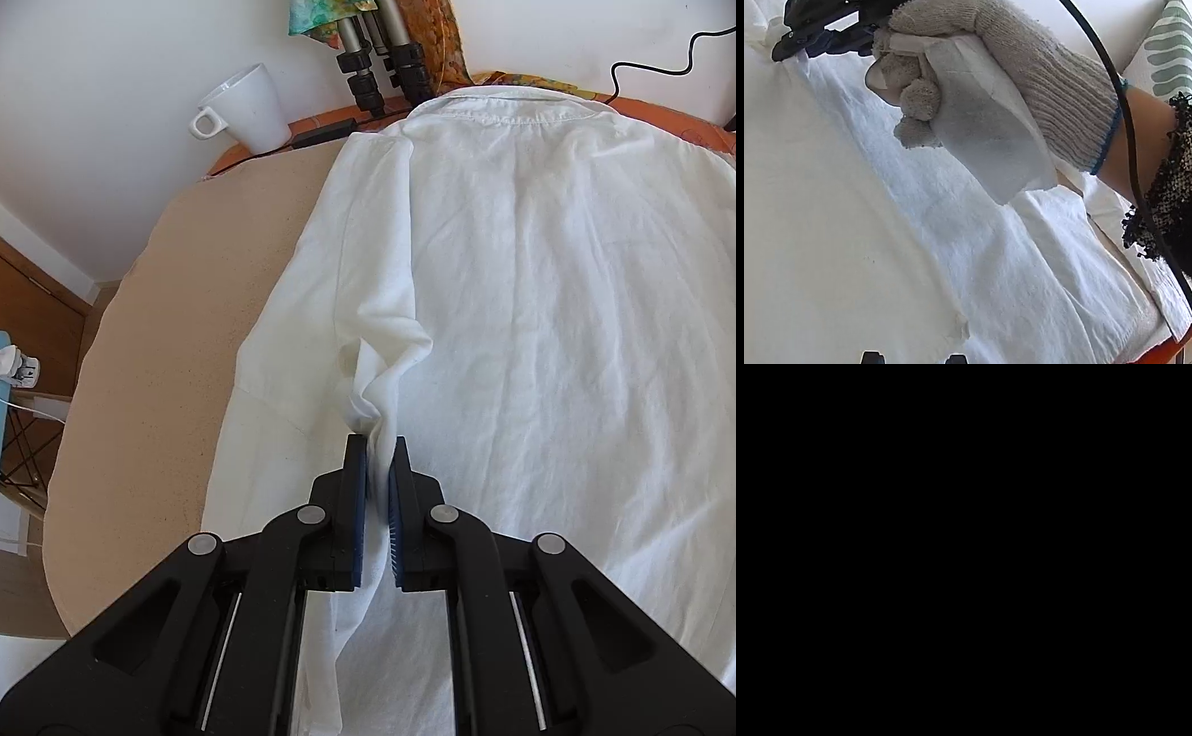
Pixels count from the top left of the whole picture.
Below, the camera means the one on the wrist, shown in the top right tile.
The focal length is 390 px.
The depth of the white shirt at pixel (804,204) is 18.0 cm.
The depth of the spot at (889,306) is 15.2 cm.
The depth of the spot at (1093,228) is 37.0 cm.
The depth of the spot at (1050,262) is 27.4 cm.
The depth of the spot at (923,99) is 19.2 cm.
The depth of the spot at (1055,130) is 18.8 cm.
